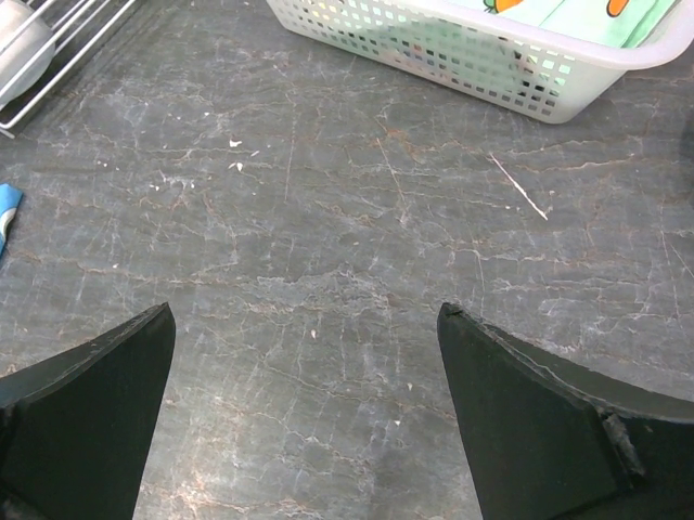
Q1. Camera-to-point column 422, row 289 range? Roughly is fine. Answer in a sentence.
A1. In camera coordinates, point column 422, row 289 has a depth of 332 mm.

Q2. Given point column 576, row 462 and point column 633, row 354, return the one farther from the camera. Answer in a sentence.
A2. Between point column 576, row 462 and point column 633, row 354, the object deeper in the scene is point column 633, row 354.

Q3. Tell me how far into the scene point column 189, row 237 sits, measured from the camera. Roughly is fine. Answer in a sentence.
A3. The camera is separated from point column 189, row 237 by 362 mm.

Q4. depth of point column 424, row 211
Roughly is fine. Answer in a sentence.
A4. Seen from the camera, point column 424, row 211 lies at a depth of 358 mm.

Q5. Estimate depth: point column 439, row 79. Roughly is fine. Answer in a sentence.
A5. The range from the camera to point column 439, row 79 is 391 mm.

Q6. Quick one: depth of point column 644, row 130? Roughly is fine. Answer in a sentence.
A6. From the viewpoint of this photo, point column 644, row 130 is 374 mm away.

